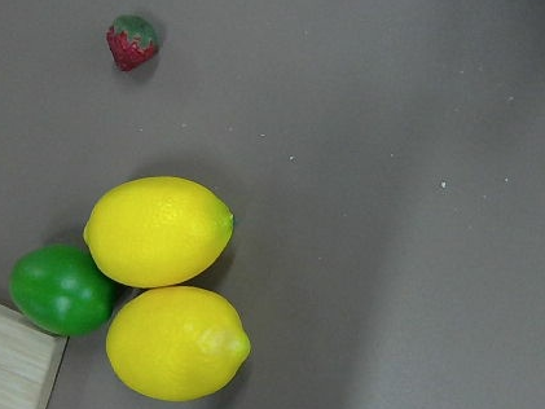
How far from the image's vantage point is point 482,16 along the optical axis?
1.186ft

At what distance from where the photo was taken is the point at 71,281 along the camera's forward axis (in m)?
0.37

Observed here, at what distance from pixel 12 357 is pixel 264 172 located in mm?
209

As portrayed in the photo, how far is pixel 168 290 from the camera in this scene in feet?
1.18

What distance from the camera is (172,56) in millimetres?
408

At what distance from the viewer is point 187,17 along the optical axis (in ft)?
1.33

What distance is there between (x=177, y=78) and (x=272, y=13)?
0.253 feet

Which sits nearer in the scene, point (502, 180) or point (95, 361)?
point (502, 180)

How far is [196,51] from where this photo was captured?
0.40 m

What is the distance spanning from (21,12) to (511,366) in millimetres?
408

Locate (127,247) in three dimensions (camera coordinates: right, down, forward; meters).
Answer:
(-0.083, 0.025, 0.347)

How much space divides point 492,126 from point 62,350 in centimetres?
31.9

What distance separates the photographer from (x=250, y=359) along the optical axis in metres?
0.39

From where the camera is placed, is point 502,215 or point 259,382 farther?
point 259,382

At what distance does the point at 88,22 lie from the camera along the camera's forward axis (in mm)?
423

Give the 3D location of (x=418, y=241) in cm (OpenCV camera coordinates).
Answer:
(9.0, 2.3, 36.7)

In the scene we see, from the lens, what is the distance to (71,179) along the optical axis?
422 millimetres

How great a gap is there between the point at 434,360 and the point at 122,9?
12.28 inches

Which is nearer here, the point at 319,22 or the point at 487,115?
the point at 487,115

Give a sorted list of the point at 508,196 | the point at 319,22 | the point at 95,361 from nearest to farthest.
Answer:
the point at 508,196
the point at 319,22
the point at 95,361

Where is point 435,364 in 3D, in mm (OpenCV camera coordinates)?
(99, 97, 363)

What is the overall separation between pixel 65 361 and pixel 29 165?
0.457ft

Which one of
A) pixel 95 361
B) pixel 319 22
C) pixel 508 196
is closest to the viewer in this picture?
pixel 508 196
